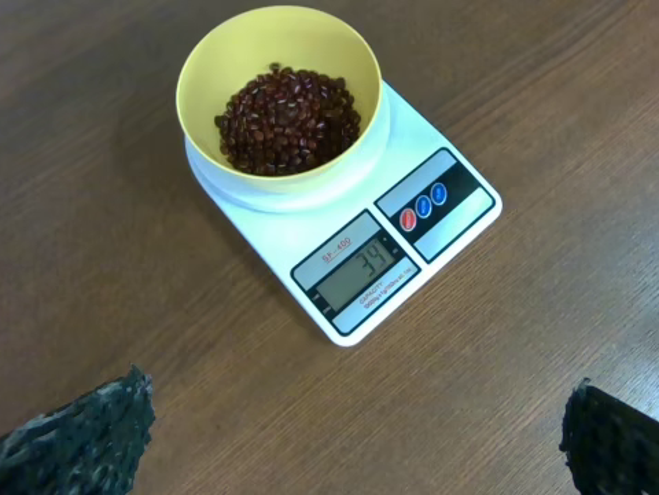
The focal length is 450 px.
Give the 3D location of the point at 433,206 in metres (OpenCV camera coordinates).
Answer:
(0.071, -0.028, 0.301)

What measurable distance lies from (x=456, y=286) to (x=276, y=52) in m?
0.200

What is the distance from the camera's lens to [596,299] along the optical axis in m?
0.292

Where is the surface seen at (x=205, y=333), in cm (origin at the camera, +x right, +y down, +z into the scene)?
(-8.2, 5.7, 30.4)

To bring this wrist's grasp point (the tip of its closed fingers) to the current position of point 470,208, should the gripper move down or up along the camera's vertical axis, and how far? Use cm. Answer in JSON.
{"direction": "up", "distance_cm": 6.1}

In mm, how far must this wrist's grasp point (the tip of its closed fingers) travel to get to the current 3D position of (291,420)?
204

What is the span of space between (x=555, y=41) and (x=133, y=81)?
1.160 feet

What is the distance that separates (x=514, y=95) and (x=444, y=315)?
190 mm

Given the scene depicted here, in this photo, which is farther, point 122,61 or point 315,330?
point 122,61

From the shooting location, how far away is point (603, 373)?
0.276 meters

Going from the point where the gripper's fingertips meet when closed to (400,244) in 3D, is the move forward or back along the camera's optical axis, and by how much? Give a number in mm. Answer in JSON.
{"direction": "forward", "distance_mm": 200}

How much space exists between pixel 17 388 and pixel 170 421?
0.343 ft

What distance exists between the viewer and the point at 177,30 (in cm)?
39.2

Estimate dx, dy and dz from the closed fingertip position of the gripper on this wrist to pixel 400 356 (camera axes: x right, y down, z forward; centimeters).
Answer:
(4.0, 3.7, 19.4)

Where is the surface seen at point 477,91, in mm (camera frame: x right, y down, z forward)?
(119, -126, 351)

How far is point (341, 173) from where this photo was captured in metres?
0.282

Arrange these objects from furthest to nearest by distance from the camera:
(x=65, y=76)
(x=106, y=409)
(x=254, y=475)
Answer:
(x=65, y=76) → (x=254, y=475) → (x=106, y=409)

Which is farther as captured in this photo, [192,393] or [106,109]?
[106,109]

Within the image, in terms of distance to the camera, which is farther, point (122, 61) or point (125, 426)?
point (122, 61)

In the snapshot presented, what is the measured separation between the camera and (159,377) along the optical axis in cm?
29.7

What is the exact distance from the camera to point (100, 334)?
30.9 cm

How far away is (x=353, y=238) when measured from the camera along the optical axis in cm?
29.6

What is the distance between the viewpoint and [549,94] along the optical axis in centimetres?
34.6

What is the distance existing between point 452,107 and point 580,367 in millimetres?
212

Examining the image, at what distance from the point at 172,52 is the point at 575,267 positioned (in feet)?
1.189

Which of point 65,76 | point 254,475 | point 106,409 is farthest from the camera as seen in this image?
point 65,76

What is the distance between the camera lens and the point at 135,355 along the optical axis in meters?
0.303
